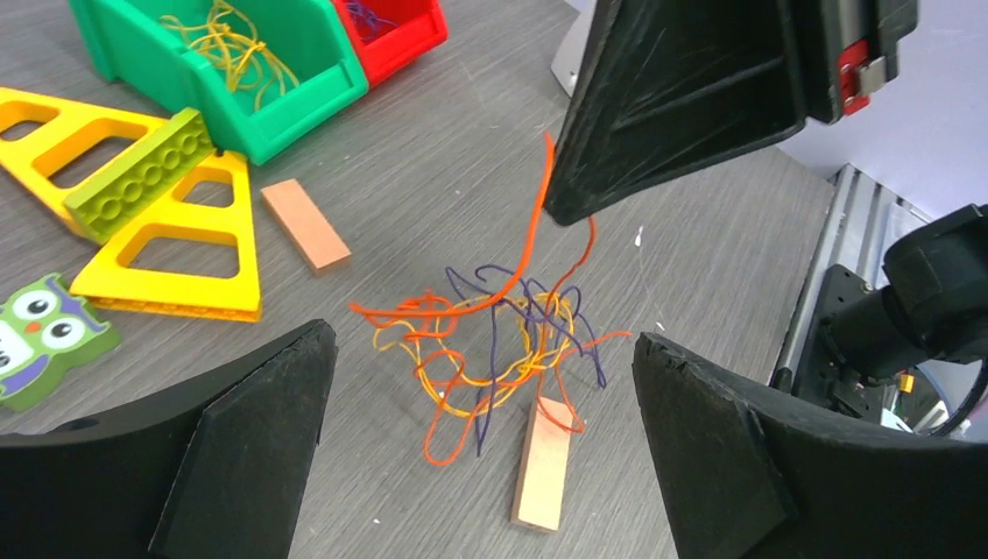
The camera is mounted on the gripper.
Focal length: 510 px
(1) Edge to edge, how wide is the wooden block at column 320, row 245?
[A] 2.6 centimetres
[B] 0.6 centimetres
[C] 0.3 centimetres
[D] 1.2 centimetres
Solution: [A] 2.6 centimetres
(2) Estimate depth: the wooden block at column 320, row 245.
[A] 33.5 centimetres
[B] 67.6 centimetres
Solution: [A] 33.5 centimetres
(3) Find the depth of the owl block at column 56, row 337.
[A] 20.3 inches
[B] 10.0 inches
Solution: [B] 10.0 inches
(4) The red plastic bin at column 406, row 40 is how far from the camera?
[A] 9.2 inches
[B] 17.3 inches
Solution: [B] 17.3 inches
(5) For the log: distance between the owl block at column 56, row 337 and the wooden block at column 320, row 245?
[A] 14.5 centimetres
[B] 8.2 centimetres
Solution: [A] 14.5 centimetres
